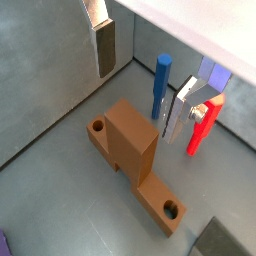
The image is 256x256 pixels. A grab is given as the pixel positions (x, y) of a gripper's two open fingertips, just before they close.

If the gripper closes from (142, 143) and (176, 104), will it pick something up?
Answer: No

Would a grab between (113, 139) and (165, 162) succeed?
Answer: No

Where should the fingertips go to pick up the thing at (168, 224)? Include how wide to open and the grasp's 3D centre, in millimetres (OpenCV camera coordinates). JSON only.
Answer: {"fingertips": [[125, 181], [165, 143]], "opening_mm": 65, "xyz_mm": [27, 30, 192]}

